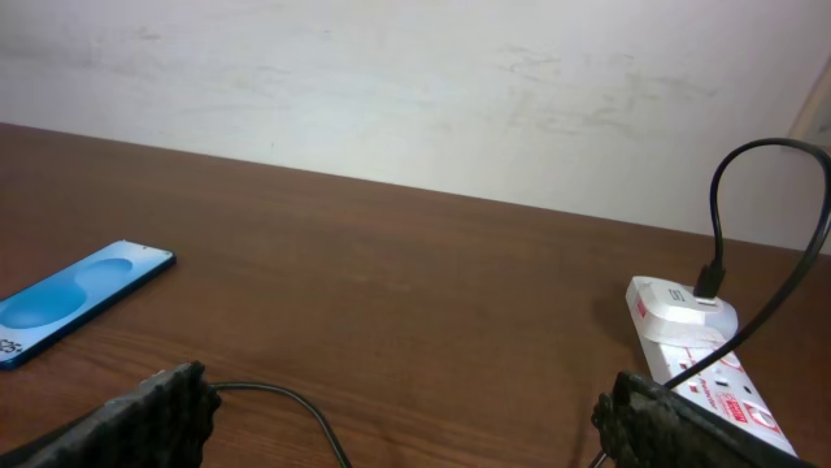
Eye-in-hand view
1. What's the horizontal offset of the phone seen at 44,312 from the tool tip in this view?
11.6 inches to the left, roughly.
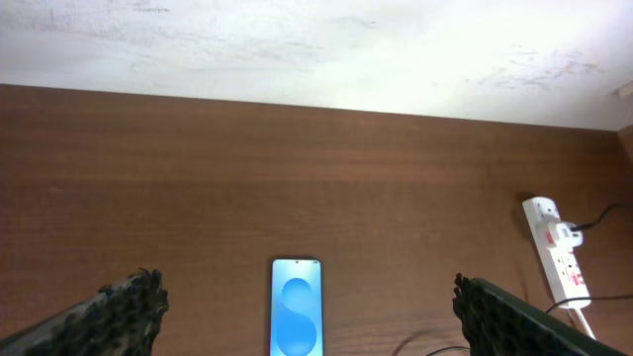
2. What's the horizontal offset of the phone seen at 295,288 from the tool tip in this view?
1.2 inches to the left, roughly.
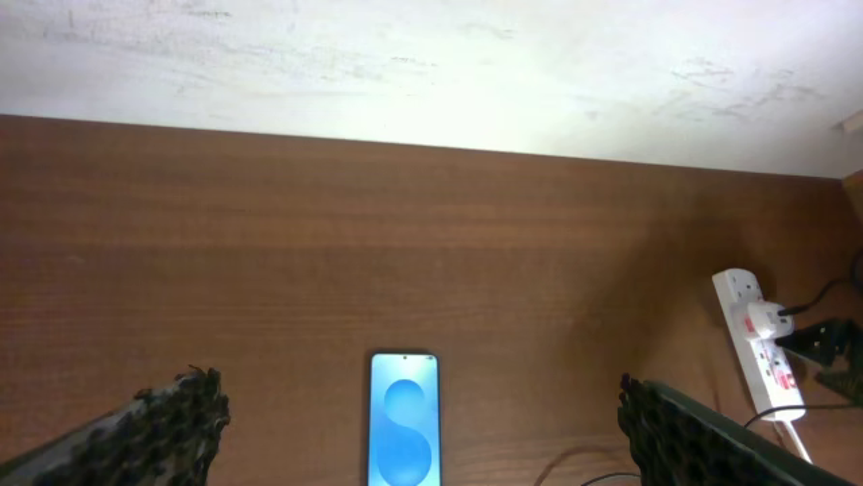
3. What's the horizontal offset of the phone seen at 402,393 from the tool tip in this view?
1.2 inches to the left, roughly.
